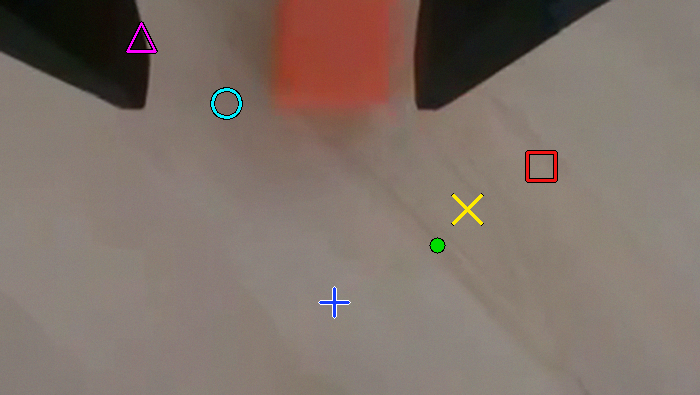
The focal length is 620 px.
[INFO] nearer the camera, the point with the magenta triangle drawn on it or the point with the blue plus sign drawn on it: the point with the magenta triangle drawn on it
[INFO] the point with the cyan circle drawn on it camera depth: 16.4 cm
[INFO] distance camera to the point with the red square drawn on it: 17.2 cm
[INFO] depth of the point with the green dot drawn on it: 16.9 cm
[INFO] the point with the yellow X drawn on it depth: 17.0 cm
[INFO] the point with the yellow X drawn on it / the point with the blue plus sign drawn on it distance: 4.4 cm
